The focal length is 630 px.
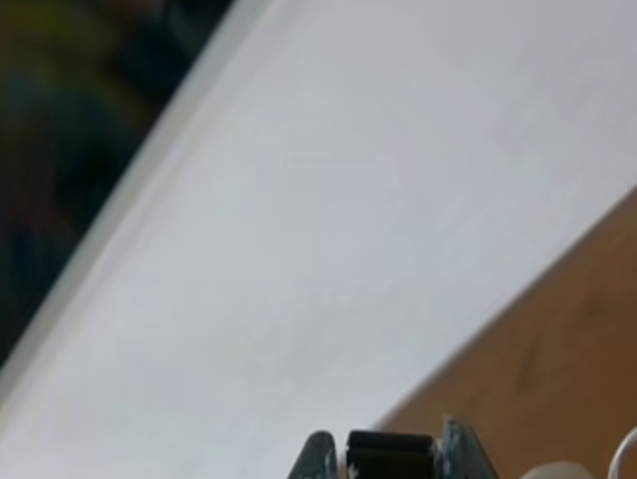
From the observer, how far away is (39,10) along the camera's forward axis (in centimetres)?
169.8

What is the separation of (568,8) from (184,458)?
0.62 metres

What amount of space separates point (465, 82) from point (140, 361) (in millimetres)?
424

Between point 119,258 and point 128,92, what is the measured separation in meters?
1.34

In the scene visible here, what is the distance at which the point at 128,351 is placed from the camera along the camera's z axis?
0.65m

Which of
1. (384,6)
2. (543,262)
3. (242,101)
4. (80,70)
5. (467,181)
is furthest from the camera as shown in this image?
(80,70)

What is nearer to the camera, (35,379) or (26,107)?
(35,379)

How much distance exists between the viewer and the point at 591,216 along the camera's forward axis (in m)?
0.57

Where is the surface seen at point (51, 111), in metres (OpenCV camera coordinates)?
(-0.734, -0.353, 1.814)

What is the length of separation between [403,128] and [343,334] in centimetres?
23.2

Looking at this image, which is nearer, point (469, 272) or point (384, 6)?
point (384, 6)

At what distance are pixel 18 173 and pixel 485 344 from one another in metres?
1.52

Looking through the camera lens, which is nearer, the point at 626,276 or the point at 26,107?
the point at 626,276

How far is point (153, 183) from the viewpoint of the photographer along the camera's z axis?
55.1 centimetres

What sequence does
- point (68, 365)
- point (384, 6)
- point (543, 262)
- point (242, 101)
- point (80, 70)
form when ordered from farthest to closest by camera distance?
1. point (80, 70)
2. point (68, 365)
3. point (543, 262)
4. point (242, 101)
5. point (384, 6)

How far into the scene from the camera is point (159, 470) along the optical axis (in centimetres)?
75.6

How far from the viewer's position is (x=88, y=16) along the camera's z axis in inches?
66.94

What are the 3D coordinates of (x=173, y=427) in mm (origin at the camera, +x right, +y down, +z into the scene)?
(-161, 211, 717)

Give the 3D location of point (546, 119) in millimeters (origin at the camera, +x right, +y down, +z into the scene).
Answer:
(193, -101, 515)

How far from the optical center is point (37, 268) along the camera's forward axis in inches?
65.48

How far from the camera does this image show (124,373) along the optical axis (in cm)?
66.9

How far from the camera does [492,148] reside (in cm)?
53.0
